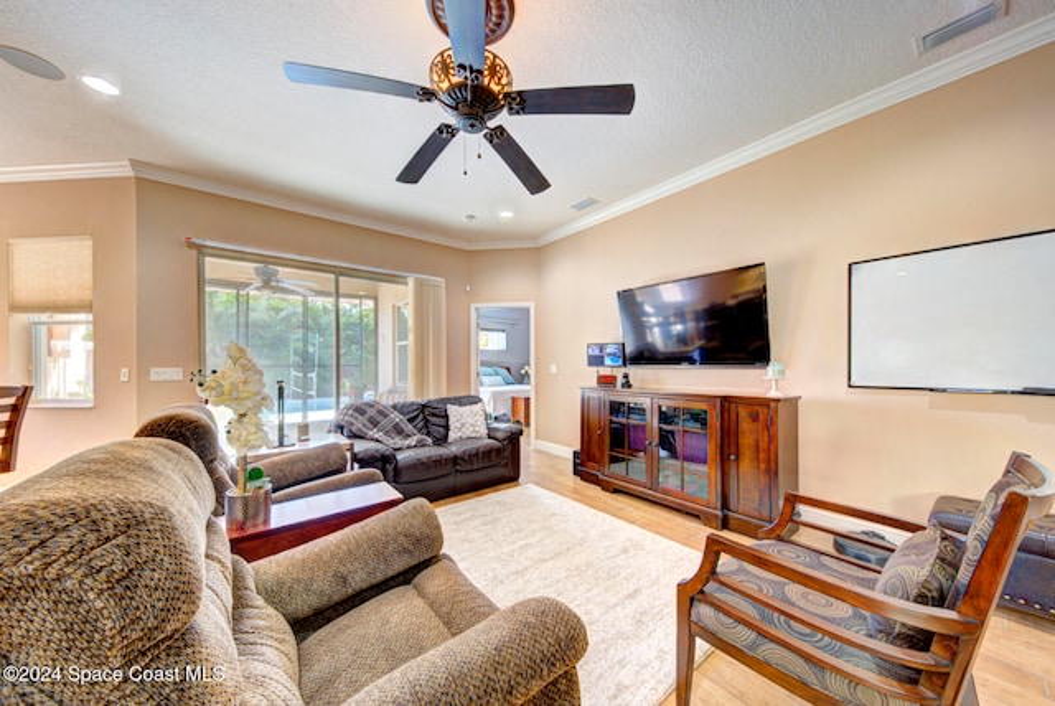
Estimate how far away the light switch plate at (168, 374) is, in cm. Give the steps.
Edge pixels: (149, 374), (184, 374)
True span ≈ 30.9 cm
Apparent span = 184 − 149 = 35 px
Focal length ≈ 390 px
Depth = focal length × true span ÷ apparent span = 390 × 30.9 ÷ 35 = 344.3 cm
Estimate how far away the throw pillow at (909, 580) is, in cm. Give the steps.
Edge pixels: (935, 525), (890, 644)
True span ≈ 34.3 cm
Apparent span = √((935 − 890)² + (644 − 525)²) = 127 px
Depth = focal length × true span ÷ apparent span = 390 × 34.3 ÷ 127 = 105.3 cm
